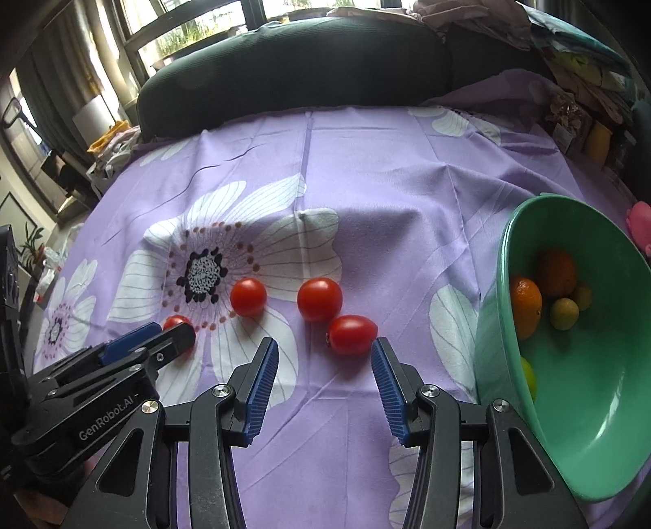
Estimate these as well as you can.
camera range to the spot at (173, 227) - 21.9 centimeters
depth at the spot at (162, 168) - 35.7 centimeters
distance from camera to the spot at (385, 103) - 38.9 centimeters
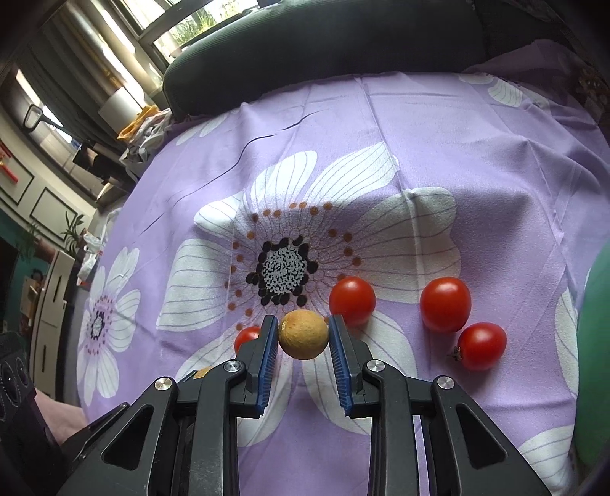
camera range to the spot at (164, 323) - 15.7 centimeters
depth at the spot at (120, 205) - 141.7 centimeters
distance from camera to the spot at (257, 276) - 16.8 centimeters
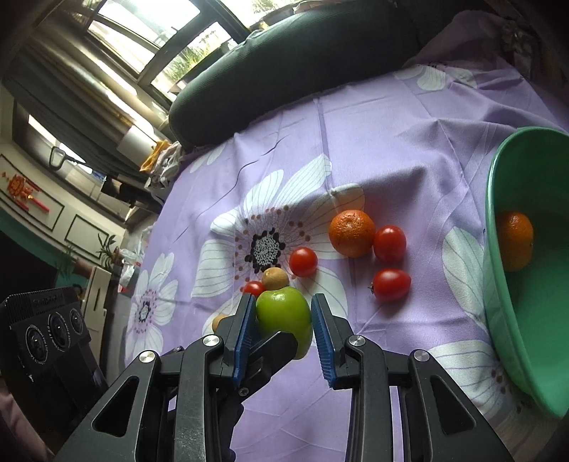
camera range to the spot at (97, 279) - 144.3 centimeters
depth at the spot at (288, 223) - 23.6 centimeters
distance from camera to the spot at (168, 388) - 6.3 centimeters
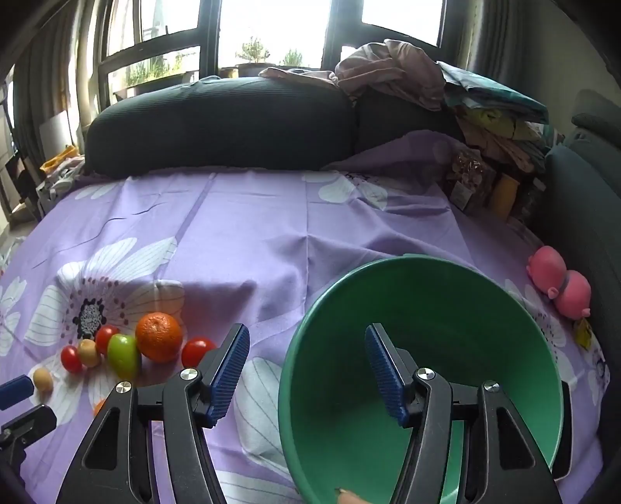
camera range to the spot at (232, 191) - 36.7 centimeters
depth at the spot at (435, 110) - 40.8 centimeters
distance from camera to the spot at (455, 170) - 41.1 centimeters
